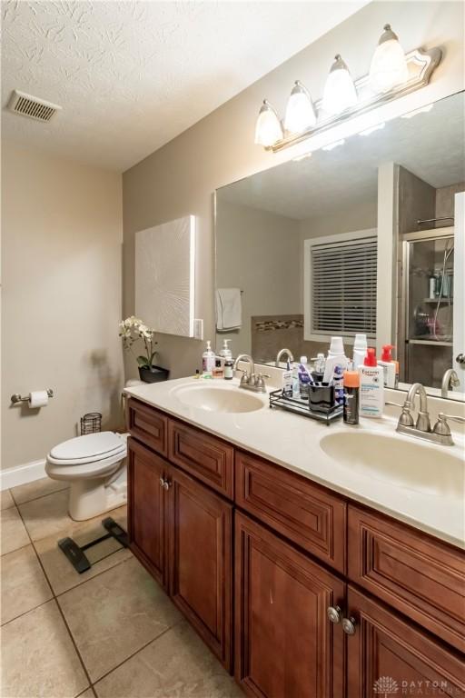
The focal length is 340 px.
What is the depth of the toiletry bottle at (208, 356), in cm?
187.4
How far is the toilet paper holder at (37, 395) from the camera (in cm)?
240.4
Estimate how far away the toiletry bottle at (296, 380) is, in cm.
137.4
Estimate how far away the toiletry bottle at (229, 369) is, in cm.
177.6
